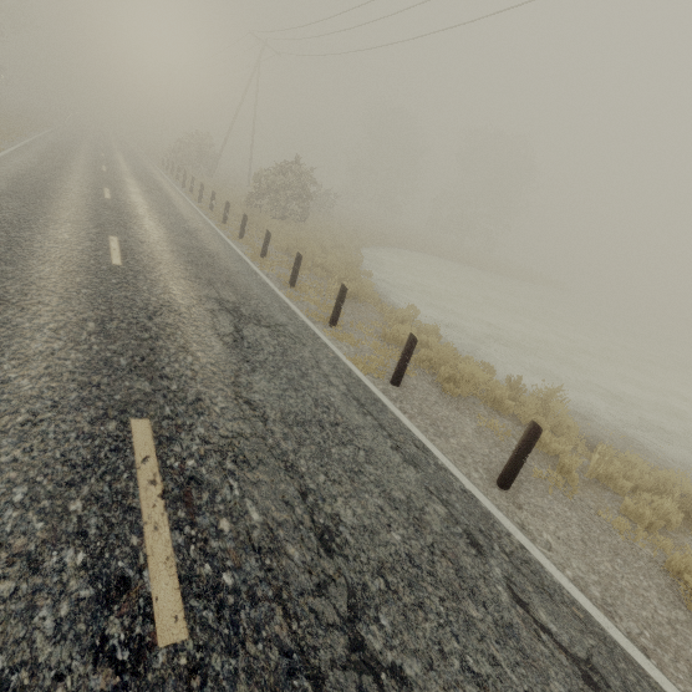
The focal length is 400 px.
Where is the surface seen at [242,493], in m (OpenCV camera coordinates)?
(-0.95, 1.33, 3.61)

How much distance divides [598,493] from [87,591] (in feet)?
21.8

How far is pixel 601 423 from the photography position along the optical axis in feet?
32.2

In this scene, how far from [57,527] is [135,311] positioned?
13.4 feet

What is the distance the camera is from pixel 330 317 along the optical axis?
9295 millimetres

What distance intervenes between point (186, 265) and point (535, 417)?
8135mm

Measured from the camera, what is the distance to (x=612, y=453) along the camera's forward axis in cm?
695

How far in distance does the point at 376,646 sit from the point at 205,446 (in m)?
2.29

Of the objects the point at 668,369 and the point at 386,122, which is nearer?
the point at 668,369

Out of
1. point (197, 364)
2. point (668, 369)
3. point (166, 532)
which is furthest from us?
point (668, 369)

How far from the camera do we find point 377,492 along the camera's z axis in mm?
4274

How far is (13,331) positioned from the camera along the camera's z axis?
4732mm

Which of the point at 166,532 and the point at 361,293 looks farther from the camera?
the point at 361,293

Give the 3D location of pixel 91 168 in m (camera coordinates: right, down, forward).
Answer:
(-12.07, -8.41, 18.31)

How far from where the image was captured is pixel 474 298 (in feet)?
73.4

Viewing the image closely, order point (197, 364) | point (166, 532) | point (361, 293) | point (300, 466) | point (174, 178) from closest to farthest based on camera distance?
1. point (166, 532)
2. point (300, 466)
3. point (197, 364)
4. point (361, 293)
5. point (174, 178)

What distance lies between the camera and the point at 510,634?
3.28m

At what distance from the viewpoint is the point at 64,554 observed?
2.64 meters

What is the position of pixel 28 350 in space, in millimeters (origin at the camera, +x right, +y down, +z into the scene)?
(-3690, 46, 4495)

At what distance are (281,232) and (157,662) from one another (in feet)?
59.0

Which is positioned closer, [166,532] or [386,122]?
[166,532]

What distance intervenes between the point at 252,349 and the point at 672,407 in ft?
48.2
